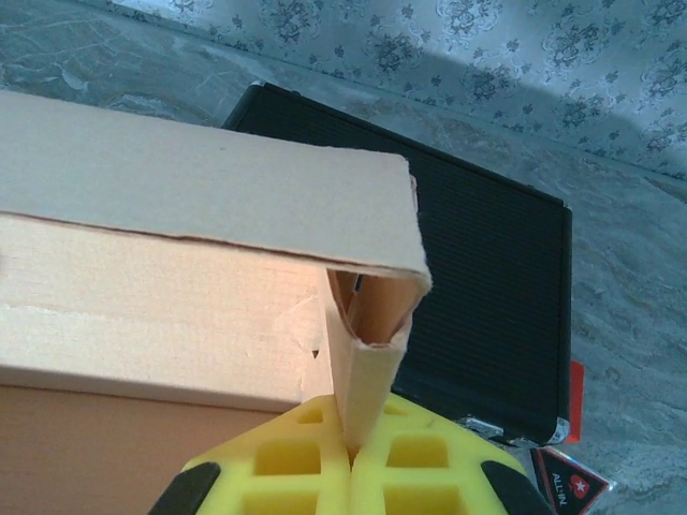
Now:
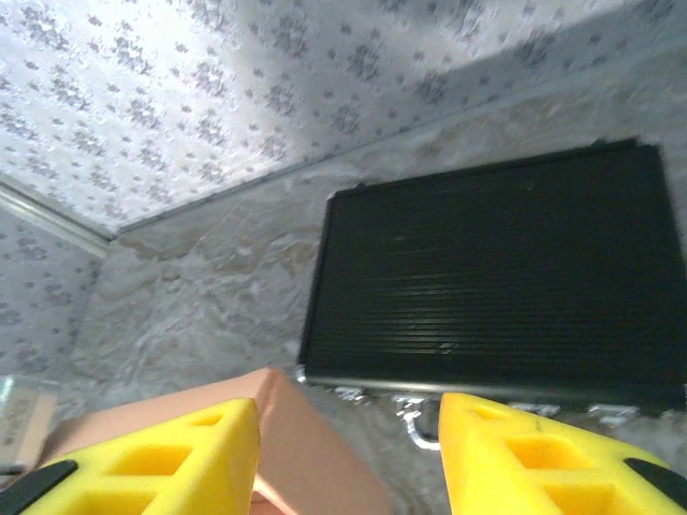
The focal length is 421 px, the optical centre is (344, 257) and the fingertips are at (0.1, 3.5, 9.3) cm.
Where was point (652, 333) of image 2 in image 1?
[541, 365]
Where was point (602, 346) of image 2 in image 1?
[502, 363]
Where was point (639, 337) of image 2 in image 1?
[531, 366]
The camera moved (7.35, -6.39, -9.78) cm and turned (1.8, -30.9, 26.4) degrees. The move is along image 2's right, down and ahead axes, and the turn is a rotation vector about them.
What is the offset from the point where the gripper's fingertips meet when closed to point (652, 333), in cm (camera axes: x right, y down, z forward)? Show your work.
In image 1: (541, 365)
Lens distortion: small
With the camera's turn undone = (541, 365) rotated by (-1.8, 30.9, -26.4) degrees = (1027, 213)
Parallax in x = 1027 - 652 = 375 px
Pixels from centre = 1027 - 344 = 683 px
Depth = (focal length × move right - pixels from centre × move ahead) / parallax = (421 × 7.35 - 683 × (-9.78)) / 375 = (3094.35 - (-6679.74)) / 375 = 9774.09 / 375 = 26.1 cm
Right of the camera ≈ 19.3 cm
Down from the camera ≈ 4.7 cm
Offset = (right, down, depth) - fingertips = (19.3, 4.7, 26.1) - (0.1, 3.5, 9.3) = (19.2, 1.2, 16.8) cm
Would the fingertips close on that exact spot? no
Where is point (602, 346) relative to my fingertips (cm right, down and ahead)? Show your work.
In image 1: (502, 363)
Lens distortion: small
With the camera's turn undone = (502, 363) rotated by (-1.8, 30.9, -26.4) degrees = (931, 240)
Parallax in x = 931 - 602 = 329 px
Pixels from centre = 931 - 344 = 587 px
Depth = (focal length × move right - pixels from centre × move ahead) / parallax = (421 × 7.35 - 587 × (-9.78)) / 329 = (3094.35 - (-5740.86)) / 329 = 8835.21 / 329 = 26.9 cm
Right of the camera ≈ 16.7 cm
Down from the camera ≈ 5.7 cm
Offset = (right, down, depth) - fingertips = (16.7, 5.7, 26.9) - (0.1, 3.5, 9.3) = (16.6, 2.2, 17.6) cm
Would the fingertips close on that exact spot? no
